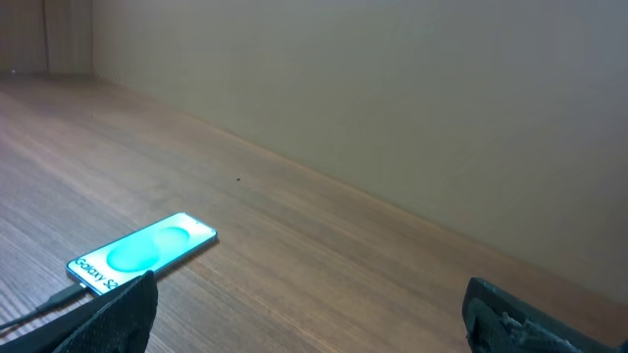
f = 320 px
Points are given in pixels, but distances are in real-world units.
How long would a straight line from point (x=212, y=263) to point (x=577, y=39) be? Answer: ~579mm
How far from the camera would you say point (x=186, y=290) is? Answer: ~320mm
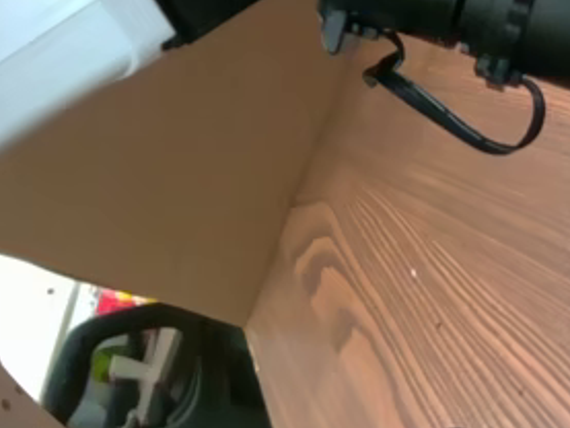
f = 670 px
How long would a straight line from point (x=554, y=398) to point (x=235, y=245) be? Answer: ~617mm
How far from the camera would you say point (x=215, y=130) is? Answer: ~874mm
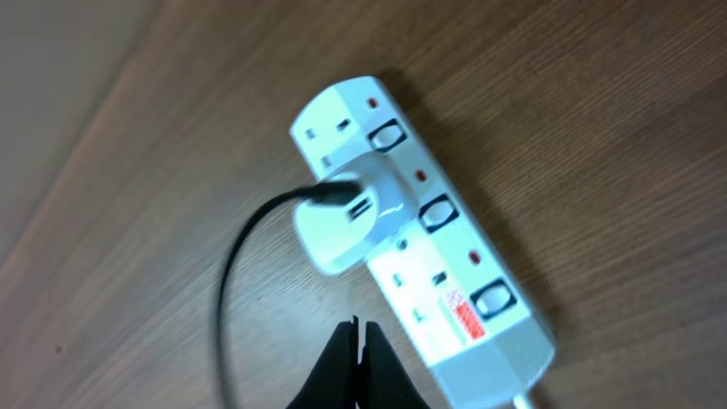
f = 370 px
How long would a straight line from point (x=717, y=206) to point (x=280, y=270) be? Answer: ~261mm
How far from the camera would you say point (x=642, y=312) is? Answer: ~180mm
